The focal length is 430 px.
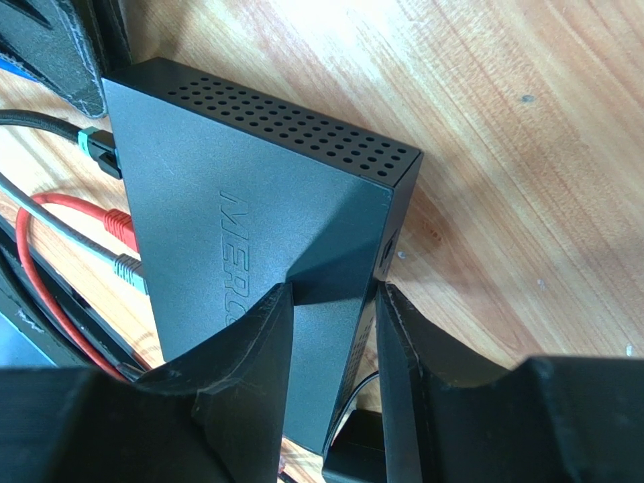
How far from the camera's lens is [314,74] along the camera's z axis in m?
0.128

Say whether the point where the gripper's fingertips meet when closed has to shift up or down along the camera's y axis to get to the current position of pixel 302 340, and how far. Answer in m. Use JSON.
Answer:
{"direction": "down", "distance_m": 0.020}

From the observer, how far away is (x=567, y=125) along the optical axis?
0.335 feet

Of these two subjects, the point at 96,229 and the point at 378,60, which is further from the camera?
the point at 96,229

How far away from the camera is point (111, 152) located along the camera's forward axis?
6.54 inches

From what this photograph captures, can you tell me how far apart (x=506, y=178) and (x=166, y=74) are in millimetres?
110

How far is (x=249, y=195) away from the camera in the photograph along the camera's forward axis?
0.133m

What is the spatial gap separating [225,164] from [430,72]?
0.209 feet

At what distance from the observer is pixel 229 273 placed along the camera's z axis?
0.159 metres

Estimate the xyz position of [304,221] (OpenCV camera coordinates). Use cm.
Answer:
(-0.5, -0.6, 12.8)

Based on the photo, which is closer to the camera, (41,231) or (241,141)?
(241,141)

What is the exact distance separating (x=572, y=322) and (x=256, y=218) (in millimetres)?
104

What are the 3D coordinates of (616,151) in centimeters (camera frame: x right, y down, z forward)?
(7.1, -2.1, 10.0)

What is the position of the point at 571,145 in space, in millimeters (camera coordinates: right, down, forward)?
(62, -24, 104)

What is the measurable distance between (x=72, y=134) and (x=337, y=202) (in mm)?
139

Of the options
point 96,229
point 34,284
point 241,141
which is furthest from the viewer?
point 34,284

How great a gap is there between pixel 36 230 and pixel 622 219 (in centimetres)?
32.0

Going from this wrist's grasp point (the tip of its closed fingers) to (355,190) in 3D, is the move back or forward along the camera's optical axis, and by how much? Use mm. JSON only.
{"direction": "back", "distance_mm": 36}

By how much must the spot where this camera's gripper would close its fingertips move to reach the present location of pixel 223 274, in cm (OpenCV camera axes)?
(-4.1, -0.4, 1.3)

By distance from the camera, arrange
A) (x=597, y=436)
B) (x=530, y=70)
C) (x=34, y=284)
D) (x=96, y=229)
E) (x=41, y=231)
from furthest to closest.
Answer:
(x=34, y=284) → (x=41, y=231) → (x=96, y=229) → (x=530, y=70) → (x=597, y=436)

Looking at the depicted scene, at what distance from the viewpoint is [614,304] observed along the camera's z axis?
12.2cm

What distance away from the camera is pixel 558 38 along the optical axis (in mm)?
94

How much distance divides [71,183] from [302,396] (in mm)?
164

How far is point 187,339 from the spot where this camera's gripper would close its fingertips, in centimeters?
9.0

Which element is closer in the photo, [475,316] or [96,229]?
[475,316]

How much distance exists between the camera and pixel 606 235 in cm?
11.2

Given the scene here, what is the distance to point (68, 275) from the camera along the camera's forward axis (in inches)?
11.96
